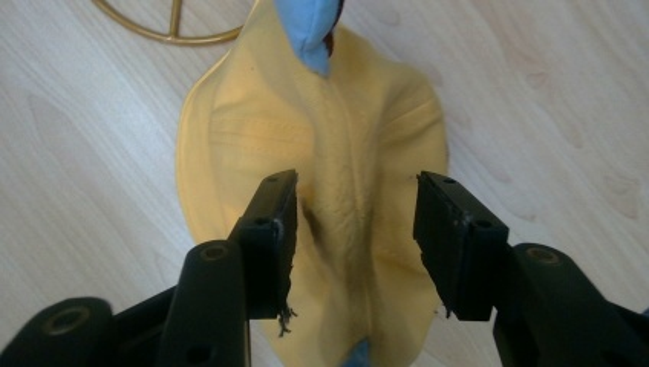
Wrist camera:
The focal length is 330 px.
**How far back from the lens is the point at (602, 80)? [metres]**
It's 0.236 metres away.

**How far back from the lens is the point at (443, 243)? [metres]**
It's 0.085 metres away.

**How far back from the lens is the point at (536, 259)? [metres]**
It's 0.067 metres away.

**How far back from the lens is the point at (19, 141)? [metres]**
It's 0.212 metres away.

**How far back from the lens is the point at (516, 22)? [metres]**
It's 0.230 metres away.

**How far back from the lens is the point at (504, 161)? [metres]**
It's 0.234 metres away.

